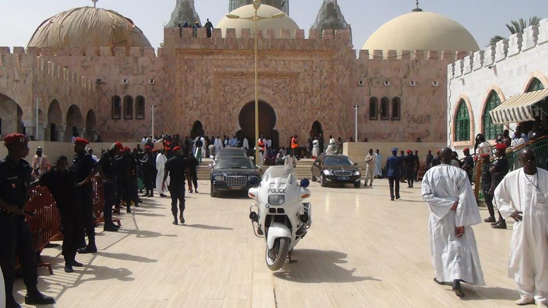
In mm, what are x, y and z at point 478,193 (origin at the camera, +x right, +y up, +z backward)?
(5480, -1050, -14281)

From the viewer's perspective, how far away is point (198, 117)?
32594mm

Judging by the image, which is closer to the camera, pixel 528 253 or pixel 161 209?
pixel 528 253

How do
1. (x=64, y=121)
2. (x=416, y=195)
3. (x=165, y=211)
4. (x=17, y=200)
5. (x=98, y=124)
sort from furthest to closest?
(x=98, y=124) → (x=64, y=121) → (x=416, y=195) → (x=165, y=211) → (x=17, y=200)

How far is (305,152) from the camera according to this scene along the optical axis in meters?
31.8

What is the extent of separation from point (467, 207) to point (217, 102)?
27.9m

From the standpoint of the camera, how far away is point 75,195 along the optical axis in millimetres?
7207

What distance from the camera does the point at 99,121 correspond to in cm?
3272

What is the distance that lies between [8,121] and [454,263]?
2484 centimetres

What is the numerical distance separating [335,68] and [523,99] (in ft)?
60.8

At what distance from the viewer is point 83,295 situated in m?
6.00

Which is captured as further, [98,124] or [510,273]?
[98,124]

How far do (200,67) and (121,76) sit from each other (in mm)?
4870

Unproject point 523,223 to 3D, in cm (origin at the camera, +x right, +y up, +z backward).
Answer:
(263, -73, -561)

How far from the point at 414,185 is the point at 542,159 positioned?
404 inches

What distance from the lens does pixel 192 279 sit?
6633mm

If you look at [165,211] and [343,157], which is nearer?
[165,211]

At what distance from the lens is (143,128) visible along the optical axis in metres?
32.8

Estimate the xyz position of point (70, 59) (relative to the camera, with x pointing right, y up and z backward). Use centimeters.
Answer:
(-1247, 582, -3259)

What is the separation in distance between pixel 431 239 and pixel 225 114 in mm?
27471

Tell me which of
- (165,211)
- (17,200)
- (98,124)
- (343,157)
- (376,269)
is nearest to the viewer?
(17,200)

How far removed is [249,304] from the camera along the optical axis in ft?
18.4

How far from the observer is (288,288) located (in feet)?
20.5
